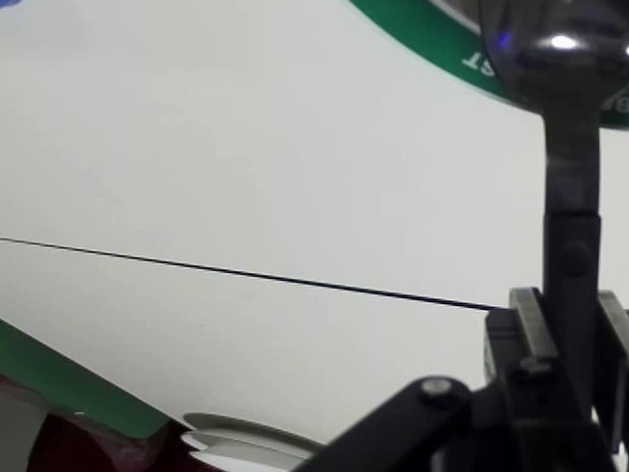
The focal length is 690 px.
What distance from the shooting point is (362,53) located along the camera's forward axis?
24.2cm

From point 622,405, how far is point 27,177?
14.73 inches

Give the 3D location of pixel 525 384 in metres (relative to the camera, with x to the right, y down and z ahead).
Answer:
(0.036, 0.025, 0.112)

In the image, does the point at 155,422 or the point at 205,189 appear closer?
the point at 205,189

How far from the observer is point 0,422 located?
2205mm

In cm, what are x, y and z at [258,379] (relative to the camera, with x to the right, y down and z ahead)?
(-5.4, 14.6, 71.2)

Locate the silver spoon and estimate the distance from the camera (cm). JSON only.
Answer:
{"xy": [574, 13], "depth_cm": 13.1}

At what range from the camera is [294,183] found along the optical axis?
13.18 inches

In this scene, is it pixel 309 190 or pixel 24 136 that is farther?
pixel 24 136

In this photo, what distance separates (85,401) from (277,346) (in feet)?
1.847

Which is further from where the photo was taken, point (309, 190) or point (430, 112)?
point (309, 190)

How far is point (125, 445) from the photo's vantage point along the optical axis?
5.545ft

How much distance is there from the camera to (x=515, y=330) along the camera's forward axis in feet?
0.460

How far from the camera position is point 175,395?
899 mm

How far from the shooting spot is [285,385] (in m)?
0.698

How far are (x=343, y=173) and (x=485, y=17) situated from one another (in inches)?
6.81

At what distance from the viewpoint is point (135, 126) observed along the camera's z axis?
13.20 inches

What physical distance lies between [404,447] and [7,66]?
281mm
